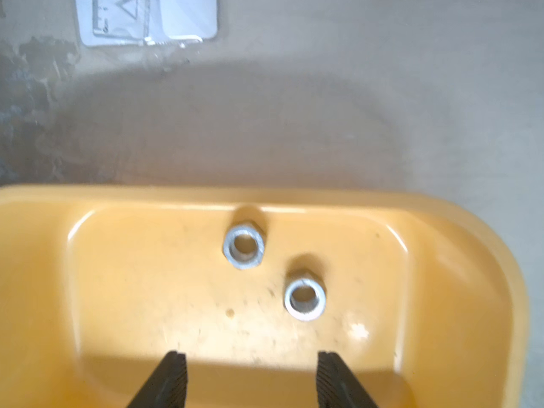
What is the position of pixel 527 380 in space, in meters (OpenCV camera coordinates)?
(0.159, 0.104, 0.190)

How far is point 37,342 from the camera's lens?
161 mm

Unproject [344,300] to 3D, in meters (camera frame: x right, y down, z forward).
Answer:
(0.044, 0.056, 0.182)

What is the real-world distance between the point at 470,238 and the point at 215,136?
13.2 cm

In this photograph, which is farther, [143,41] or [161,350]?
[161,350]

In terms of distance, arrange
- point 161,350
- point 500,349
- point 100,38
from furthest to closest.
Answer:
1. point 161,350
2. point 100,38
3. point 500,349

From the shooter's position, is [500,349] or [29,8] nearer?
[500,349]

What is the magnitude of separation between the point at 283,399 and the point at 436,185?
160 mm

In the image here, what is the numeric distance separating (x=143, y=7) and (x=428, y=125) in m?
0.17

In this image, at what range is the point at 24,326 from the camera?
0.15 metres

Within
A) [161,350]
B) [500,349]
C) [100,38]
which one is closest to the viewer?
[500,349]

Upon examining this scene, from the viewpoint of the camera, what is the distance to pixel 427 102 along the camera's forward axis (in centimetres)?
16.6

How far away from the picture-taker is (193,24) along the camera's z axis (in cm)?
15.7

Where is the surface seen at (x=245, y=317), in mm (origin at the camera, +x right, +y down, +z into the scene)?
(-18, 69, 185)

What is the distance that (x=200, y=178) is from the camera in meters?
0.17

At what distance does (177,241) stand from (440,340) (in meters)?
0.16

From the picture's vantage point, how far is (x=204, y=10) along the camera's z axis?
0.16 meters

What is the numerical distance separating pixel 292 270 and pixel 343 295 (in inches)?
1.37

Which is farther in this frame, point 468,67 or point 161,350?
point 161,350

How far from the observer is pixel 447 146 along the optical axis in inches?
6.66

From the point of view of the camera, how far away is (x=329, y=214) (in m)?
0.17

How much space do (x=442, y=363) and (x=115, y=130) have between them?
225 mm

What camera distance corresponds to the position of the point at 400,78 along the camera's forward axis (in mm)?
164
